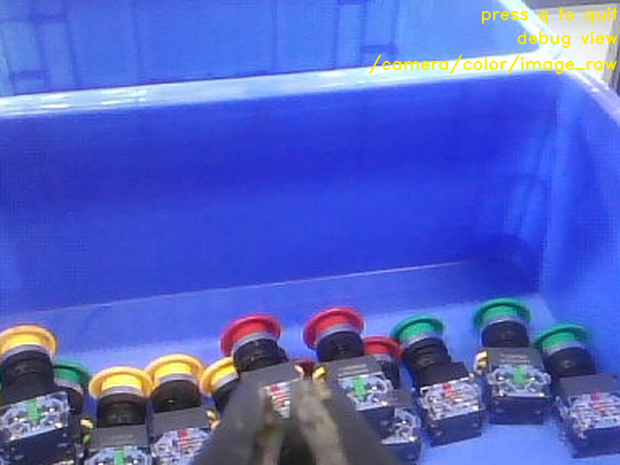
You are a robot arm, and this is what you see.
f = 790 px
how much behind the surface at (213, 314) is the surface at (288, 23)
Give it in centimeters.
About 24.0 centimeters.
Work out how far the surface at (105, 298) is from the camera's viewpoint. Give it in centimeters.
About 55.0 centimeters.
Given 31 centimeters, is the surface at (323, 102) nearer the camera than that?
No.
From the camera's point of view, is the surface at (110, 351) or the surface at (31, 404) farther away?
The surface at (110, 351).
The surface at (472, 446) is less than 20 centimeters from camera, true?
No.
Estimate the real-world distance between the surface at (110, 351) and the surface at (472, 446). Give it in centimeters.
About 24.0 centimeters.
